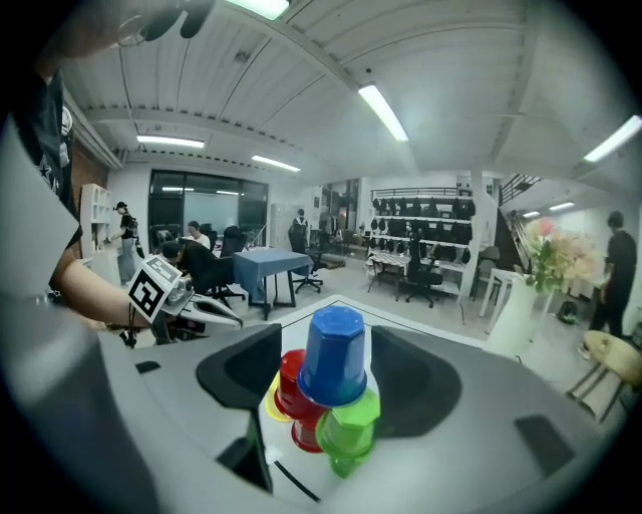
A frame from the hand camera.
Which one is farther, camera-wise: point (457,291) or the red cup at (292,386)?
The more distant is point (457,291).
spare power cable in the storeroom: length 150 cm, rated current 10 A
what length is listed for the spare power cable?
The spare power cable is listed at 150 cm.
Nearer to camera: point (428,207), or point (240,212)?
The nearer one is point (428,207).
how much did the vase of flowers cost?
Can't tell the price of the flowers from a photo.
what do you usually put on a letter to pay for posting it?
A postage stamp
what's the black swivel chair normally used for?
It's for sitting on, usually while working at a desk.
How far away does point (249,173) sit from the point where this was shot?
About 4.20m from the camera.
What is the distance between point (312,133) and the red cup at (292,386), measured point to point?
They're about 3.37m apart.
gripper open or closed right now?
It's open, with a gap between the two black jaws.
